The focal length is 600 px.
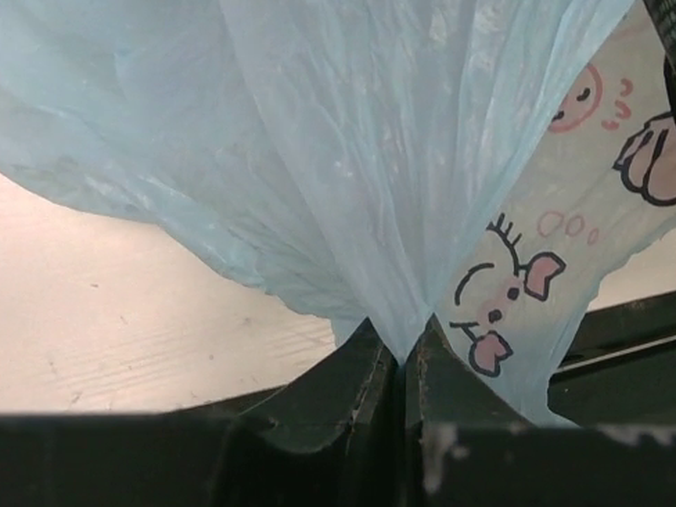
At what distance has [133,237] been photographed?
310 mm

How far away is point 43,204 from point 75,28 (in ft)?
0.272

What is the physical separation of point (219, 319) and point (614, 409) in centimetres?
23.4

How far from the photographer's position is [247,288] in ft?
1.041

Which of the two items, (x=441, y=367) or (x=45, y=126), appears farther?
(x=45, y=126)

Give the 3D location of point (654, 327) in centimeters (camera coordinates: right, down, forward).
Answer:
(19.4, 4.6, 34.4)

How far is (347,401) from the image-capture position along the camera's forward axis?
0.085m

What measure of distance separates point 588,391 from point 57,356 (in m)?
0.285

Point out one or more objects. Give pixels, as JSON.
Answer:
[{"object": "plastic bag", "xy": [370, 114]}]

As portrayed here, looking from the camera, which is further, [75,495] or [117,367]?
[117,367]

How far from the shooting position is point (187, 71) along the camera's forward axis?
28.8cm

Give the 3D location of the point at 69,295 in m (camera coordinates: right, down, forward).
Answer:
(-0.127, 0.020, 0.310)

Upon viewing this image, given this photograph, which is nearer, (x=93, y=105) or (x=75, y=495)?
(x=75, y=495)

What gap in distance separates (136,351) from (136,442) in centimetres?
29.7

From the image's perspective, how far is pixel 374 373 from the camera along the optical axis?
0.315 ft

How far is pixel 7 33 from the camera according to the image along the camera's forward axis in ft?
0.958

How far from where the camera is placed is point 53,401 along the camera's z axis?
31.4 cm

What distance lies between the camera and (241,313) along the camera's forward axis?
0.318m
